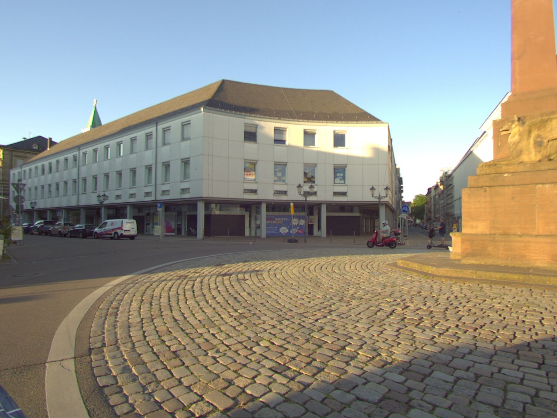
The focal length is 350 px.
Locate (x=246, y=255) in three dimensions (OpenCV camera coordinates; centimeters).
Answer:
(-133, 185, 1419)

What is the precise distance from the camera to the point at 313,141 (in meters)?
36.4

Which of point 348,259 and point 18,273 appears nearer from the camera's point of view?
point 18,273

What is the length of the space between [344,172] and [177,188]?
667 inches

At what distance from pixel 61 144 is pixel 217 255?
227 feet

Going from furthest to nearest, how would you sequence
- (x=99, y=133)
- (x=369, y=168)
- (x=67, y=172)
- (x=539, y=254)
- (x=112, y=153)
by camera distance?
(x=99, y=133)
(x=67, y=172)
(x=112, y=153)
(x=369, y=168)
(x=539, y=254)

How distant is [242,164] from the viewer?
33.0 metres

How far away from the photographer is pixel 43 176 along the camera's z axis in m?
55.3

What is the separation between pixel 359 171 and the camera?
119ft

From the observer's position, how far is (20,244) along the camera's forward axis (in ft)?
71.8

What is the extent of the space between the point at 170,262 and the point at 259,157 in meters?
23.0

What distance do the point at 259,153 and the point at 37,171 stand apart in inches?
1850

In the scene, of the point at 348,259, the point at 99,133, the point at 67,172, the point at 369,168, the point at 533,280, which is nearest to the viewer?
the point at 533,280

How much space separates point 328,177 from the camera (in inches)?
1411

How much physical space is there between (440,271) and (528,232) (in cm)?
204

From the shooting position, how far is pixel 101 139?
46.6 meters

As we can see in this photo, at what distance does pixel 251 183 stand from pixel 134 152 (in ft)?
49.7

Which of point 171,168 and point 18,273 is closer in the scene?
point 18,273

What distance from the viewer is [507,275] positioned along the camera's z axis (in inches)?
288

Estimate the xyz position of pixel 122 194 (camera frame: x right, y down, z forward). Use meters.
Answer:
(-18.17, -1.66, 39.45)

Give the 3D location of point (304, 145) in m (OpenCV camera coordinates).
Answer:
(2.72, -6.43, 36.32)

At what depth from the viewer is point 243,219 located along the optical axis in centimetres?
3624

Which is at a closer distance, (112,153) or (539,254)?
(539,254)
